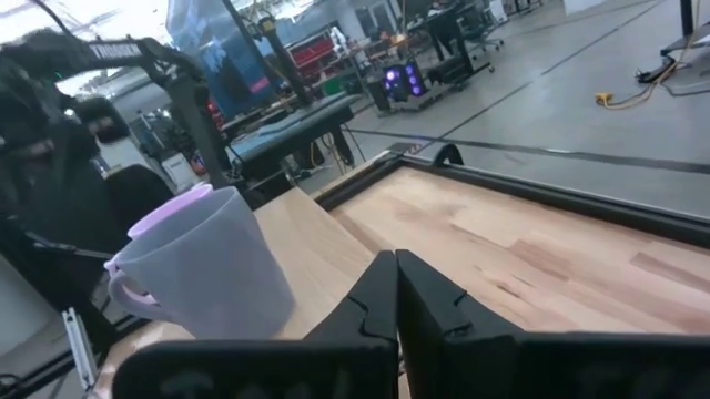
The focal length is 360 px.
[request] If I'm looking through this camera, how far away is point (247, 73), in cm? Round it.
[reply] 104 cm
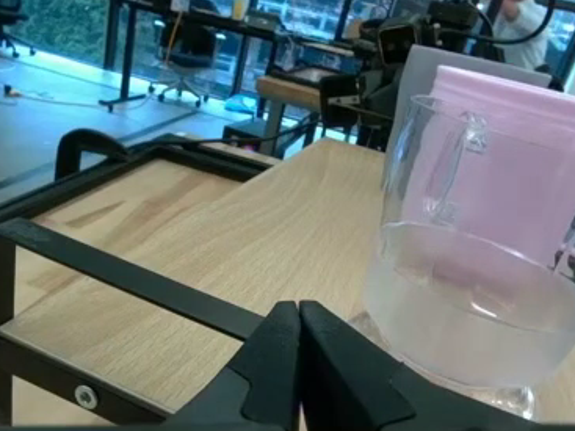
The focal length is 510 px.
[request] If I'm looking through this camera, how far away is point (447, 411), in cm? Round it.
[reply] 6 cm
